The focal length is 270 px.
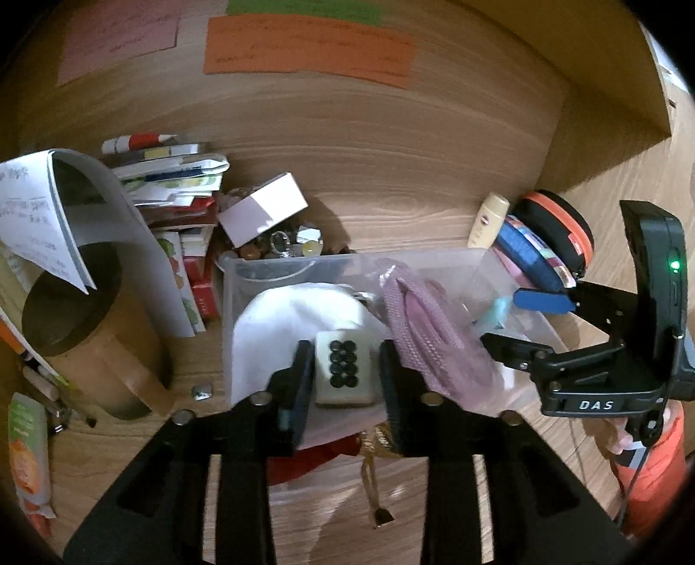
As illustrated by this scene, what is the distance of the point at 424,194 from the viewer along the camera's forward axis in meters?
0.324

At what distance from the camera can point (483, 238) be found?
356 millimetres

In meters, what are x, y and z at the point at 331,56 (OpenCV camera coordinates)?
(-0.015, -0.208, 0.179)

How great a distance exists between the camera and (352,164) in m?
0.268

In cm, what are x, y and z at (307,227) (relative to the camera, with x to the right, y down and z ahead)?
(-3.8, -5.3, 24.9)

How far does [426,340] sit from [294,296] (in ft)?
0.239

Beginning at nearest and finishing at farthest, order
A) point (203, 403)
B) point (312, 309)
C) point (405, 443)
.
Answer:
point (405, 443) < point (312, 309) < point (203, 403)

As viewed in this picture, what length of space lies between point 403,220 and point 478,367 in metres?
0.252

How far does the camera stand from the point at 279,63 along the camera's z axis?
0.563 ft

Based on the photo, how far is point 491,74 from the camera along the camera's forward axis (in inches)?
8.58

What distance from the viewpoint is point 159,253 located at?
0.148m

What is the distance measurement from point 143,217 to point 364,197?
0.236 meters

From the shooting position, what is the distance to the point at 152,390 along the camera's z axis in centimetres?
10.4

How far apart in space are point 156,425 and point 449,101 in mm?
425

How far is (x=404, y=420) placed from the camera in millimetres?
70

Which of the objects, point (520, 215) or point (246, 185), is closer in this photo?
point (246, 185)

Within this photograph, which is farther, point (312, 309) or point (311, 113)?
point (311, 113)

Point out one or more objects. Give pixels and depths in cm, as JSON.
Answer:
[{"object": "dotted mahjong tile", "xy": [342, 370], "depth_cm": 10.8}, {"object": "white pouch", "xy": [295, 313], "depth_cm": 13.2}]
